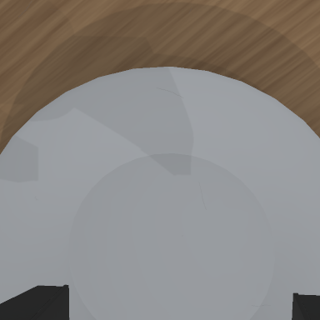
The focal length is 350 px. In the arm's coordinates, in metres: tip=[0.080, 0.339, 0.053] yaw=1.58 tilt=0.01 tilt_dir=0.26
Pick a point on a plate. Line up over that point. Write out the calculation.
Plate: pixel (176, 202)
Going straight down, the gripper lands at: (198, 221)
Offset right in the image ≈ -0.013 m
Offset up in the image ≈ 0.010 m
Image right, in the arm's axes = (cos(yaw), sin(yaw)) = (cos(1.58), sin(1.58)) = (-0.009, 1.000)
Image up, in the arm's axes = (-sin(yaw), cos(yaw)) = (-1.000, -0.009)
Move = offset right · image right + offset up · image up = -0.013 · (-0.009, 1.000) + 0.010 · (-1.000, -0.009) = (-0.010, -0.013) m
Goal = tip + move = (0.080, 0.339) + (-0.010, -0.013) = (0.070, 0.326) m
Length of the move = √((-0.010)² + (-0.013)²) = 0.016 m
Already lined up (within 0.02 m)? 0.016 < 0.02, so yes
